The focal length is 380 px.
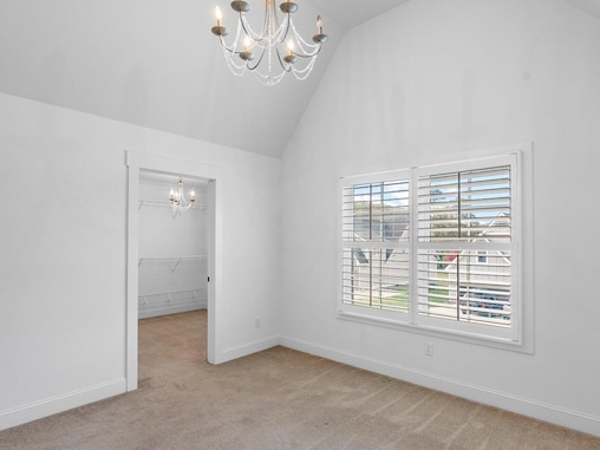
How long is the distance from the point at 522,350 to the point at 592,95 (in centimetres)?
206

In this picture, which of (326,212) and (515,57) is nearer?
(515,57)

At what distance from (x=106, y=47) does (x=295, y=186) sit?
8.24 ft

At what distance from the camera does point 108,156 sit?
3647 millimetres

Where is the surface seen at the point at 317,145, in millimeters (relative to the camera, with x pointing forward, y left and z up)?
(4697, -224, 989)

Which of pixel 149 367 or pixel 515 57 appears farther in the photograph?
pixel 149 367

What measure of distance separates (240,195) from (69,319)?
217cm

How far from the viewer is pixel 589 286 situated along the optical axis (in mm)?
2670

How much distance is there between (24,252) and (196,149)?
1872mm

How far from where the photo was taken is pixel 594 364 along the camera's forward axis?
8.68ft

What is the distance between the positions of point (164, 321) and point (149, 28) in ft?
16.7

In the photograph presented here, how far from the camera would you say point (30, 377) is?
3219 mm

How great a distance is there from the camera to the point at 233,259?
466 centimetres

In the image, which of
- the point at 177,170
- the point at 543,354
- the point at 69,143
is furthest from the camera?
the point at 177,170

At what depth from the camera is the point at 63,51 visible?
310 cm

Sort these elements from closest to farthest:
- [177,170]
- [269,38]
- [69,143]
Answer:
[269,38] < [69,143] < [177,170]

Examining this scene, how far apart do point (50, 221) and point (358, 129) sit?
10.1ft

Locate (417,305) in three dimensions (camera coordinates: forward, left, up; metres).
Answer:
(3.66, -1.17, -0.79)

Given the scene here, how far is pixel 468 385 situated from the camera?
10.8 feet

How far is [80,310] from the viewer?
3.48 metres

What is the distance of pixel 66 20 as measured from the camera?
9.65ft

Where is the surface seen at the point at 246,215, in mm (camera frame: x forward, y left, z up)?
(4809, 661, 121)
